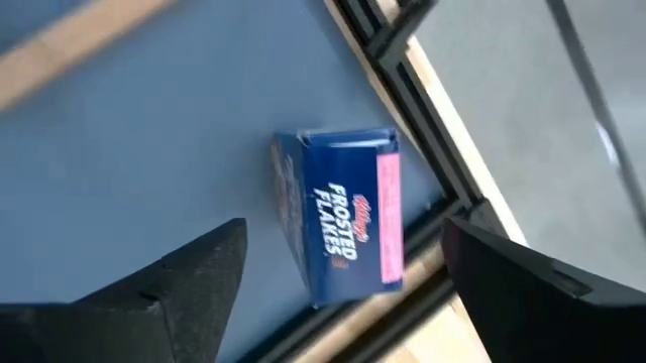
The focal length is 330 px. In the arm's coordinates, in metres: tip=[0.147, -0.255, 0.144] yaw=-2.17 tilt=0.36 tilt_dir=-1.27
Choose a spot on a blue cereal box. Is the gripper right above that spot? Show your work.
Blue cereal box: at (343, 214)
Where the gripper would land: (332, 221)
Gap right in the image ≈ 0.004 m
Gap up in the image ≈ 0.003 m
Image right, in the arm's axes = (cos(yaw), sin(yaw)) = (cos(-2.17), sin(-2.17)) = (-0.564, -0.826)
Image up, in the arm's axes = (-sin(yaw), cos(yaw)) = (0.826, -0.564)
Move = gap right × image right + gap up × image up = 0.004 × (-0.564, -0.826) + 0.003 × (0.826, -0.564) = (0.000, -0.005) m
Target = tip + move = (0.147, -0.255) + (0.000, -0.005) = (0.147, -0.260) m
Length of the move = √(0.000² + (-0.005)²) = 0.005 m
Lined up (within 0.02 m)? 0.005 < 0.02, so yes
